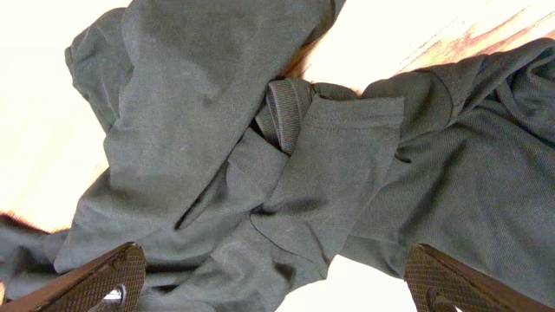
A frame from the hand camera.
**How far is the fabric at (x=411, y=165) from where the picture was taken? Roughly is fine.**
22 centimetres.

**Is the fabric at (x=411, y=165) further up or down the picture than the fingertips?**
Up.

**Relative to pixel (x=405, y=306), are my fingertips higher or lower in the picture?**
Higher.

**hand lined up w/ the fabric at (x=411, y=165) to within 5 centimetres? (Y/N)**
N.

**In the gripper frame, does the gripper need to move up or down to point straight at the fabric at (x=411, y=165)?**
Down.

